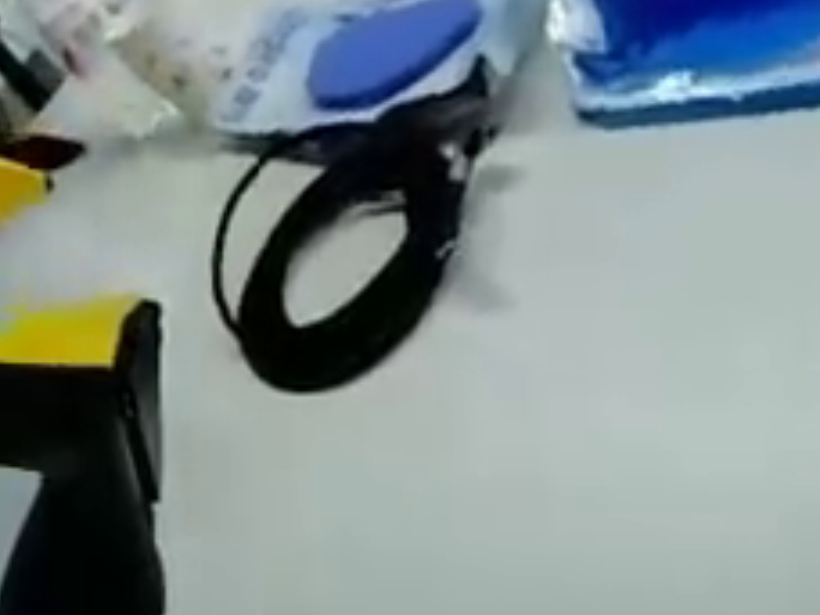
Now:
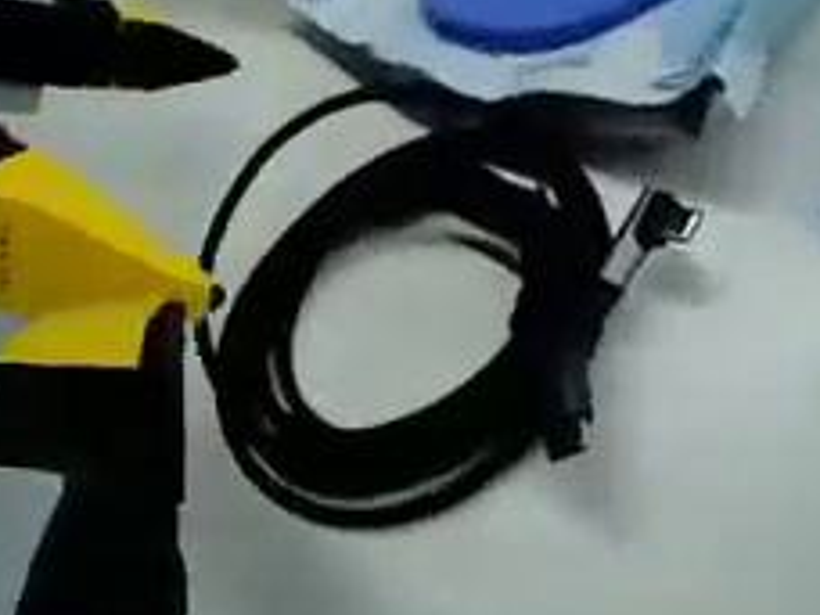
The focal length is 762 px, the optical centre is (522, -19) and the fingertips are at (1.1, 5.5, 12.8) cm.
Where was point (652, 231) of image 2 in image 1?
[472, 147]
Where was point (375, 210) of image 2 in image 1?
[312, 217]
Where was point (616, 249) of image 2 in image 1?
[454, 163]
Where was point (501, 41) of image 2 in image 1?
[367, 97]
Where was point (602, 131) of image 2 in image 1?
[439, 121]
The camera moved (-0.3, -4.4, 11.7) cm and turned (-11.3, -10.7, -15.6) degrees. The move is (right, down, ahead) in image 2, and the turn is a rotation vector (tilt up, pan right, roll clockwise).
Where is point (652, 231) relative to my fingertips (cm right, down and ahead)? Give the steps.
In image 1: (472, 147)
Lens distortion: small
Without the rotation = (472, 147) rotated by (11.3, 10.7, 15.6) degrees = (591, -4)
Disparity in y = -4 - 231 = -235 px
Pixels from centre = -4 - (-19) = 15 px
Depth = (focal length · move down - pixels from centre · move ahead) / disparity = (762 · (-4.4) - 15 · 11.7) / (-235) = (-3352.8 - 175.5) / (-235) = -3528.3 / (-235) = 15.0 cm
Right of the camera ≈ 2.7 cm
Down from the camera ≈ 5.2 cm
Offset = (right, down, depth) - fingertips = (2.7, 5.2, 15.0) - (1.1, 5.5, 12.8) = (1.6, -0.3, 2.2) cm
Between the fingers? no
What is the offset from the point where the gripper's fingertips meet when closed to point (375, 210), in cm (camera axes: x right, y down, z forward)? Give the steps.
In image 1: (312, 217)
Lens distortion: large, but it has little effect on this depth
Without the rotation = (312, 217) rotated by (11.3, 10.7, 15.6) degrees = (431, 14)
Disparity in y = 14 - 210 = -196 px
Pixels from centre = 14 - (-19) = 33 px
Depth = (focal length · move down - pixels from centre · move ahead) / disparity = (762 · (-4.4) - 33 · 11.7) / (-196) = (-3352.8 - 386.1) / (-196) = -3738.9 / (-196) = 19.1 cm
Right of the camera ≈ -3.8 cm
Down from the camera ≈ 6.0 cm
Offset = (right, down, depth) - fingertips = (-3.8, 6.0, 19.1) - (1.1, 5.5, 12.8) = (-4.9, 0.5, 6.3) cm
Between the fingers? no
